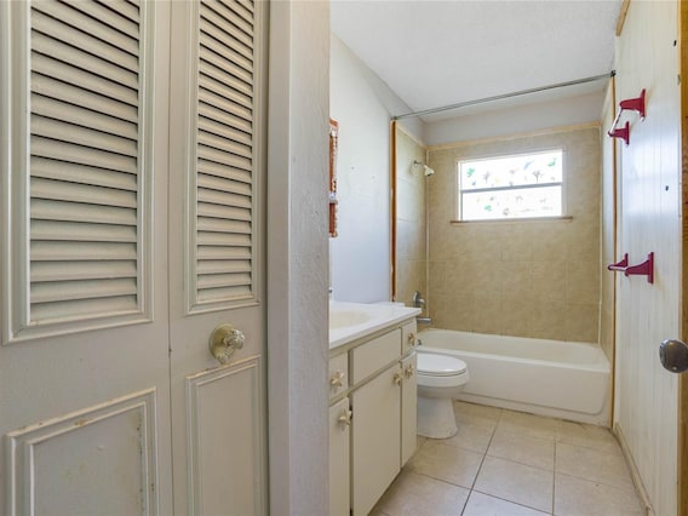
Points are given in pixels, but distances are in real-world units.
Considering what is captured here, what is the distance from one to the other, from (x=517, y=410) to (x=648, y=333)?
146cm

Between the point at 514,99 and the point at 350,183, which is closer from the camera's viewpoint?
the point at 350,183

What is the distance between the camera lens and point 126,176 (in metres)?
0.64

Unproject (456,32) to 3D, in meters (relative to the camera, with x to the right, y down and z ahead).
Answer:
(0.70, -1.41, 2.12)

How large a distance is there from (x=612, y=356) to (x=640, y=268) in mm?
1192

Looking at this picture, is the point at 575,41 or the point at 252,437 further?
the point at 575,41

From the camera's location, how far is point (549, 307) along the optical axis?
3.04 meters

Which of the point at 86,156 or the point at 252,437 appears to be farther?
the point at 252,437

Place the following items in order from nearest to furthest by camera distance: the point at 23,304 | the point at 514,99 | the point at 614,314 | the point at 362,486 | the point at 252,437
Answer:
the point at 23,304, the point at 252,437, the point at 362,486, the point at 614,314, the point at 514,99

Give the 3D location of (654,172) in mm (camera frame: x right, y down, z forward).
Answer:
(1131, -310, 1201)

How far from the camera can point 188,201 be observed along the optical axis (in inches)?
28.8

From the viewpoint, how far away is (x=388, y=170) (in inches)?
113

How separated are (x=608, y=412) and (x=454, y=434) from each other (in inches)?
41.2

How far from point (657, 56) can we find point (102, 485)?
6.48 ft

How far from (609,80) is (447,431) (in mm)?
2646

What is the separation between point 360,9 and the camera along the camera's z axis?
1.96 meters

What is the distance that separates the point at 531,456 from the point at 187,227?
2.21 m

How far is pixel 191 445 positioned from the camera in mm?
742

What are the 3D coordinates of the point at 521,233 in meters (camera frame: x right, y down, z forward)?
(1.67, -0.23, 3.15)

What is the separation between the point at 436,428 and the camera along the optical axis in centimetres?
219

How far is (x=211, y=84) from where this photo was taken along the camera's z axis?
0.77 m

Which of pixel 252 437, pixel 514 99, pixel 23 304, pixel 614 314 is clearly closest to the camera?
pixel 23 304

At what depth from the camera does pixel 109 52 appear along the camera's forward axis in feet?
2.01
